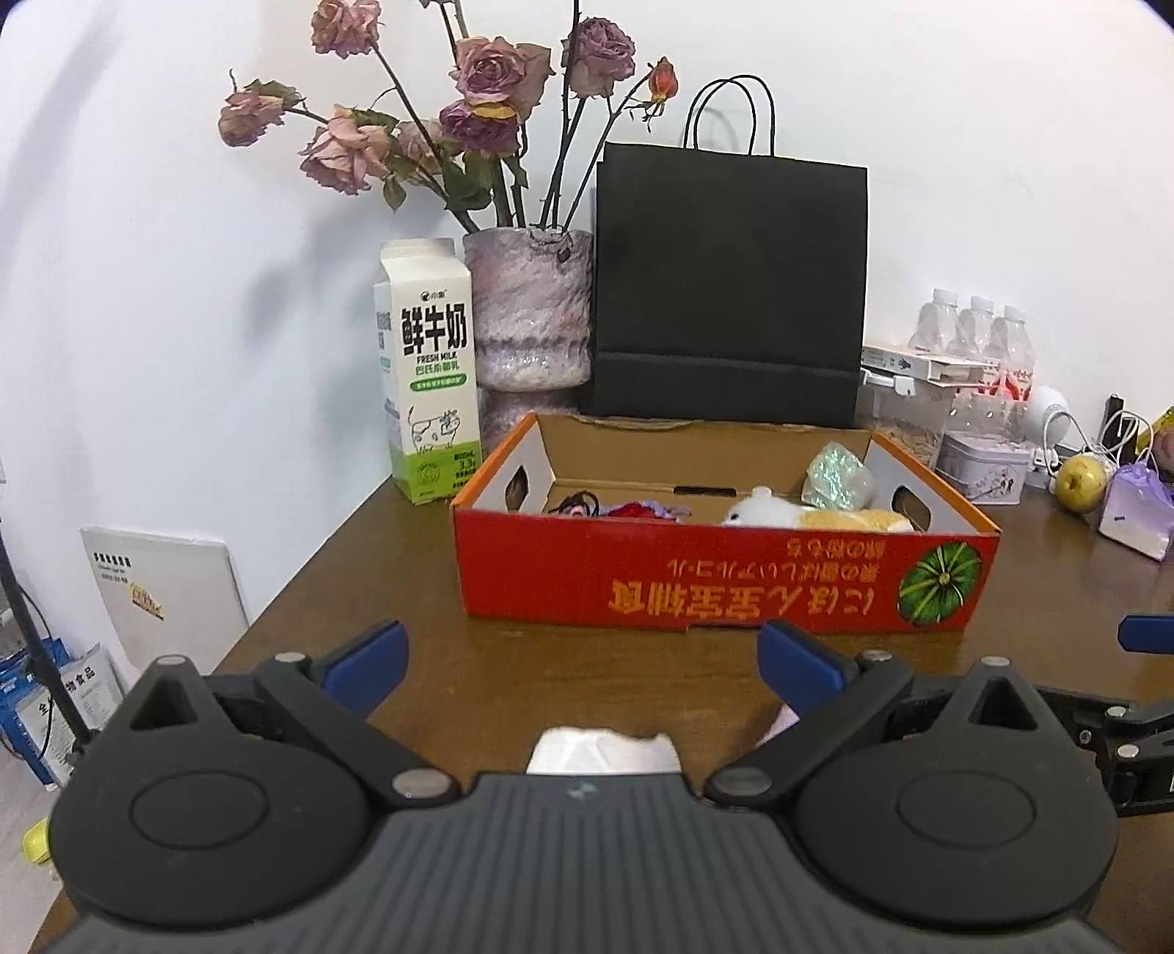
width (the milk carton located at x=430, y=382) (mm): 82
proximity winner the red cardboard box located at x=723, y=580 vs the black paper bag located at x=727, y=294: red cardboard box
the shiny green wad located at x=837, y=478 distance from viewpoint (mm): 427
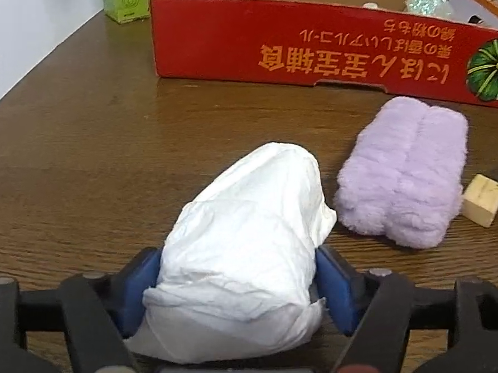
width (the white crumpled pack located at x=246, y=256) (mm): 53
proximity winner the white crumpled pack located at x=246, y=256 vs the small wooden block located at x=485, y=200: white crumpled pack
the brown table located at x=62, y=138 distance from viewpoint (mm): 268
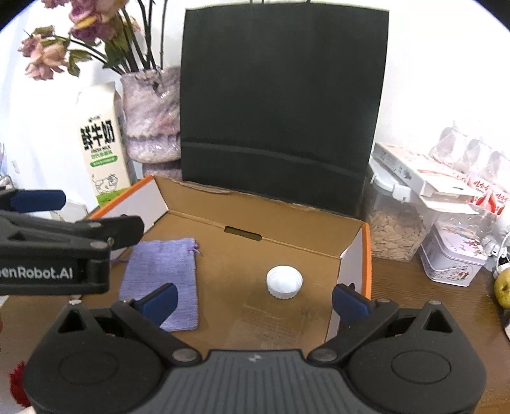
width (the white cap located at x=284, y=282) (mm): 42
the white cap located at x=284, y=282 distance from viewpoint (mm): 263
